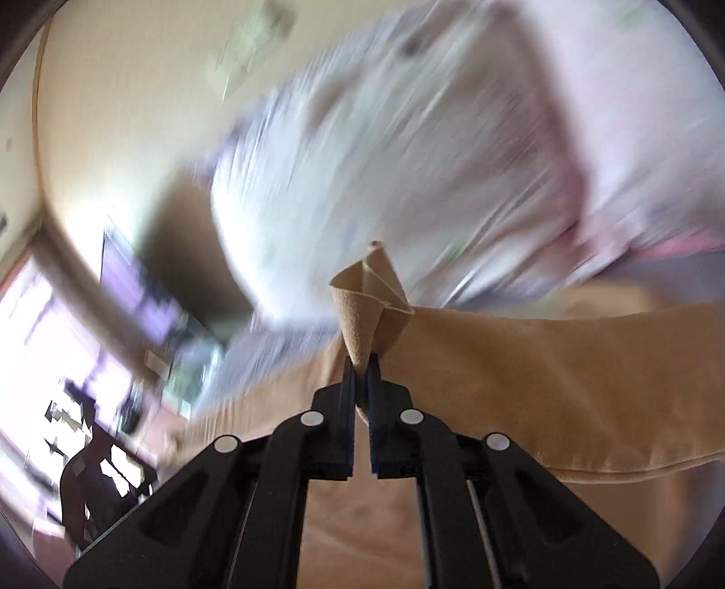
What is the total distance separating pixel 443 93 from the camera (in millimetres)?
197

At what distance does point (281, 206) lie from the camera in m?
0.331

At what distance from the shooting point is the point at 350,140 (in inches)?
9.82

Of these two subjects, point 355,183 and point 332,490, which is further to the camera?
point 355,183

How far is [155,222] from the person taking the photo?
2.367ft

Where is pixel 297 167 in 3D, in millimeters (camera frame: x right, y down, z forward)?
(-73, -150, 292)

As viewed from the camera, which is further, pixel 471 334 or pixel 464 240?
pixel 464 240

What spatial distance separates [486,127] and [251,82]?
0.396 meters

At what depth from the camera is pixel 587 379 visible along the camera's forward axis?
0.410 feet

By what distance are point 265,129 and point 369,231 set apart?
0.204 metres

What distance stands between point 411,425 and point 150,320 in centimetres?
299.3

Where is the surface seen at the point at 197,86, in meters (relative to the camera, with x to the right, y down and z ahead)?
(-0.322, -0.416, 0.355)

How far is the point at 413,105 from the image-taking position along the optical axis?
8.34 inches

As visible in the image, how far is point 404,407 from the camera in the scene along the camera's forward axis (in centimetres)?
8.3

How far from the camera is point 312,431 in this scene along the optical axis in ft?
0.235

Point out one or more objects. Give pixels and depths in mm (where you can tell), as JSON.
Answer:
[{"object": "bright window", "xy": [44, 339]}, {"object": "sleeve", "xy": [566, 385], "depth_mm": 128}]

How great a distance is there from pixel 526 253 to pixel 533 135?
0.124 metres

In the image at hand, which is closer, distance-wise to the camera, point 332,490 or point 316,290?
point 332,490
